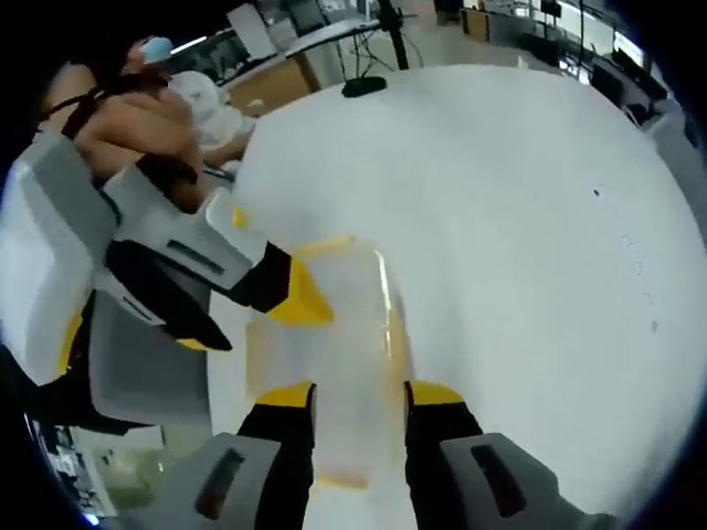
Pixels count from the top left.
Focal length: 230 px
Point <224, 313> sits 10.9 inches from the camera.
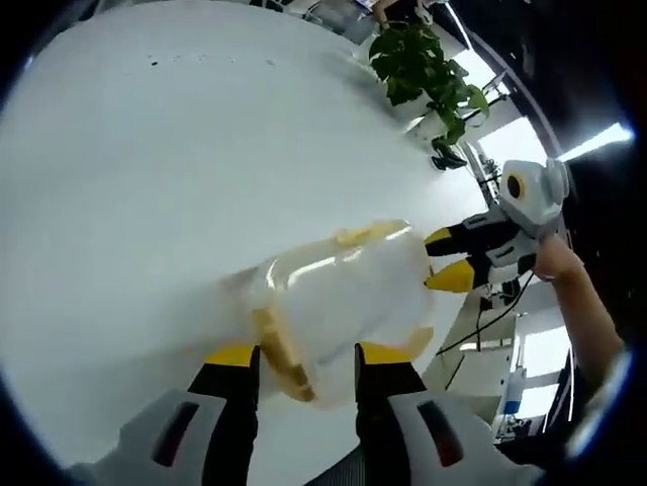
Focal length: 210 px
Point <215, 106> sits 7.7 inches from the camera.
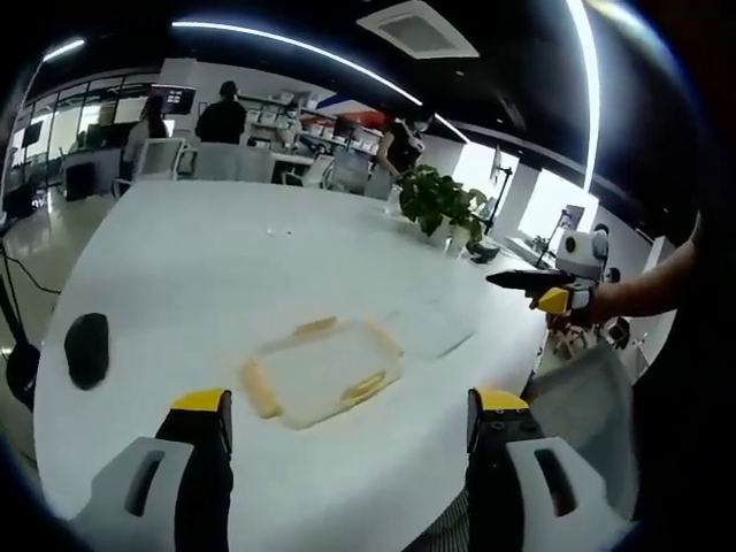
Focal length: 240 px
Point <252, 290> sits 13.4 inches from the camera.
